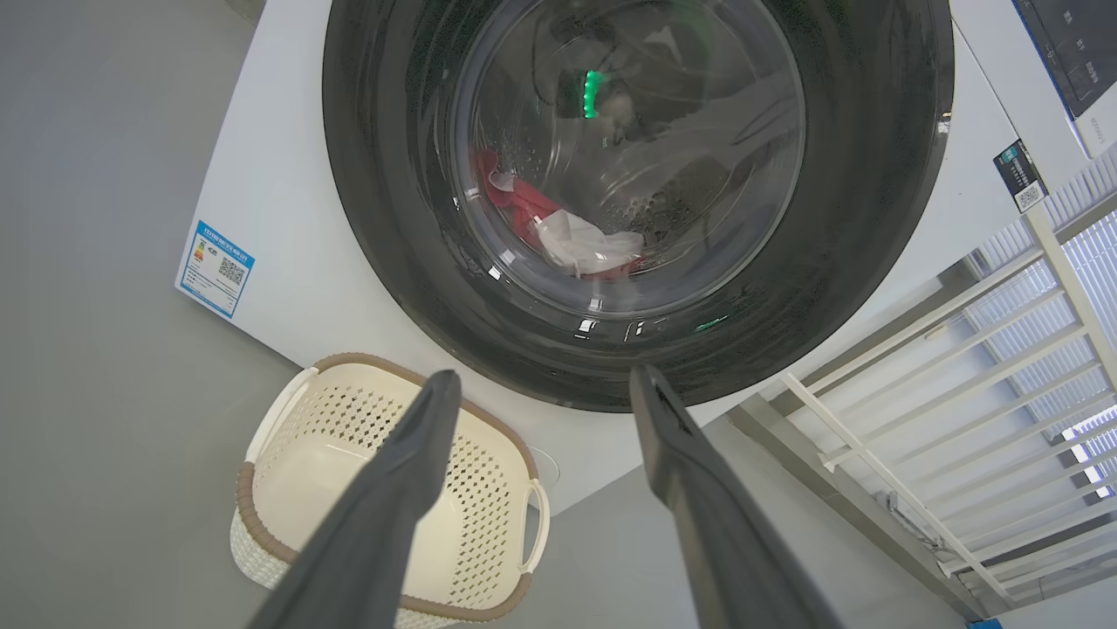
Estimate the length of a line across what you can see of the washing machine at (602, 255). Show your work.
Actual span ≈ 77.9 cm
Opposite edges: (182, 255), (963, 255)
Span in pixels = 963 - 182 = 781 px
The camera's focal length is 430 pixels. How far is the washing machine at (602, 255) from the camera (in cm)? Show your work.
Depth = focal length * actual span / span in pixels = 430 * 77.9 / 781 = 42.9 cm
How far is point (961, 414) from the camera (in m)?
1.35
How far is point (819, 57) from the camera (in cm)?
30.0
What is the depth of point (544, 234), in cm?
47.1
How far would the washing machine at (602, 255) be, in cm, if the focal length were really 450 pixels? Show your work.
Depth = focal length * actual span / span in pixels = 450 * 77.9 / 781 = 44.9 cm
